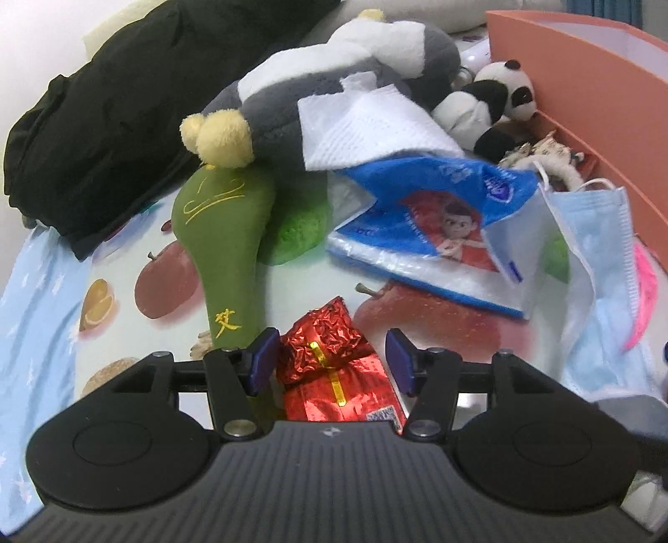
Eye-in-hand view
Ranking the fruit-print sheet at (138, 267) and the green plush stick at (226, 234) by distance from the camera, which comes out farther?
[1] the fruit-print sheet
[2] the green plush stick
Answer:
1
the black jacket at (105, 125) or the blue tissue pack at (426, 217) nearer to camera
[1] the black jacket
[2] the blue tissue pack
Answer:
2
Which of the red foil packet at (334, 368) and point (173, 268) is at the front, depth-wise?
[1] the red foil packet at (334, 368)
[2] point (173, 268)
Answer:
1
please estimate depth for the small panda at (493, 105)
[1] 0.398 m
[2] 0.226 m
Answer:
2
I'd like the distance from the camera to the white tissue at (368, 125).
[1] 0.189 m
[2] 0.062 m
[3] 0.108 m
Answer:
1
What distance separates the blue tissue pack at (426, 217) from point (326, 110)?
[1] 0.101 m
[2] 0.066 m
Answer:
1
